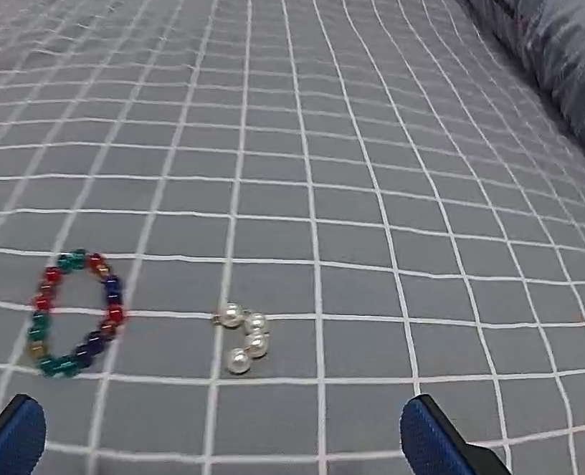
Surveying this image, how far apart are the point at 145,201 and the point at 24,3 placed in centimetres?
52.8

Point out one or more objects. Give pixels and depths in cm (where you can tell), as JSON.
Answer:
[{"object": "bead bracelet", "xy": [78, 314]}, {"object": "pearls", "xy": [258, 344], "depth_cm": 20.3}]

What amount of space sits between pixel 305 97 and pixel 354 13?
0.30 metres

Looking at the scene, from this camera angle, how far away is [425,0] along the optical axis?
2.282 ft

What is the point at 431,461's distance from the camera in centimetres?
9.4

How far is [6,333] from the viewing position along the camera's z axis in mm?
182

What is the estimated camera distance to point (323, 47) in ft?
1.65

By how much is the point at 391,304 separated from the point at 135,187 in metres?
0.18

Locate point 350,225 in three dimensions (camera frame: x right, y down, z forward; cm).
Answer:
(3.7, -0.8, 28.3)

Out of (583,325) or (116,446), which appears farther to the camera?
(583,325)

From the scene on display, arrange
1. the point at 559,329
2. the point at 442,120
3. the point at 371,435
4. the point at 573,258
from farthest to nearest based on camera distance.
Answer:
1. the point at 442,120
2. the point at 573,258
3. the point at 559,329
4. the point at 371,435

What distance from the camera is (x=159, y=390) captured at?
18.2cm

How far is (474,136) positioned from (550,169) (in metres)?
0.09

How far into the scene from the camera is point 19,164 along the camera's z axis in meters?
0.28

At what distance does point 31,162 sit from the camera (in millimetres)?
279

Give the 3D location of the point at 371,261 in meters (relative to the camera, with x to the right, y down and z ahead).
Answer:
(0.048, 0.014, 0.264)

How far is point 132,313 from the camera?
207 millimetres

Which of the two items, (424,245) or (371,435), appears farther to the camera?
(424,245)
